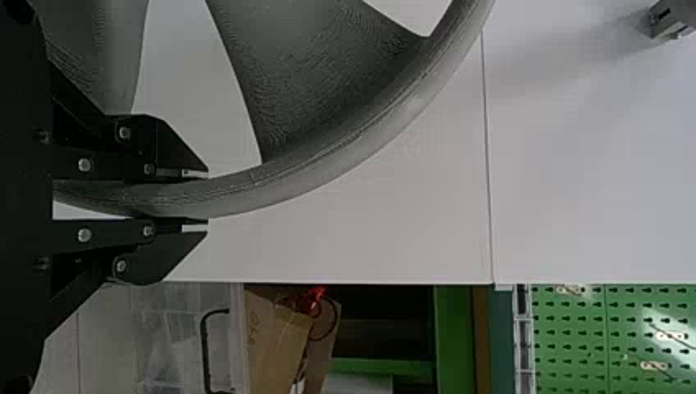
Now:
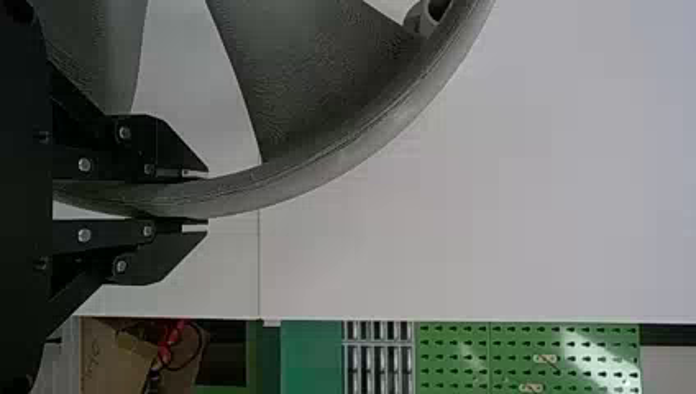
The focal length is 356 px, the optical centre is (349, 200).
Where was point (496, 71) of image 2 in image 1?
out of view
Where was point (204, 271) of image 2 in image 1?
[434, 239]
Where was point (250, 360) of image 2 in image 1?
[440, 326]
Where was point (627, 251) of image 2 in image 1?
out of view
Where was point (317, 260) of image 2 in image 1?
[551, 225]
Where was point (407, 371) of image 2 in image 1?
[529, 347]
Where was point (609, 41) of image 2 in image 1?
out of view
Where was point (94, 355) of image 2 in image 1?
[254, 325]
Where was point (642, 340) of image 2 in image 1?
out of view
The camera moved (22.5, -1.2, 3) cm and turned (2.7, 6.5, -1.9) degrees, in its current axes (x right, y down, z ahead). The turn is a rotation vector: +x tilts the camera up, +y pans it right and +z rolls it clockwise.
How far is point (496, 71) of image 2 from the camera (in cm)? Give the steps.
Same point in image 1: out of view, so can't triangulate
Estimated depth ≈ 40.3 cm
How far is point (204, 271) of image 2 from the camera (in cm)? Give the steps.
Same point in image 1: (434, 239)
Lens distortion: small
With the camera's turn undone = (434, 239) rotated by (-2.7, -6.5, 1.9) degrees = (391, 257)
Disparity in x = 391 - 204 = 187 px
Pixels from centre = 391 - 349 = 42 px
Depth = (focal length · move right - pixels from centre · move ahead) / disparity = (356 · 22.5 - 42 · 3) / 187 = (8010 - 126) / 187 = 7884 / 187 = 42.2 cm
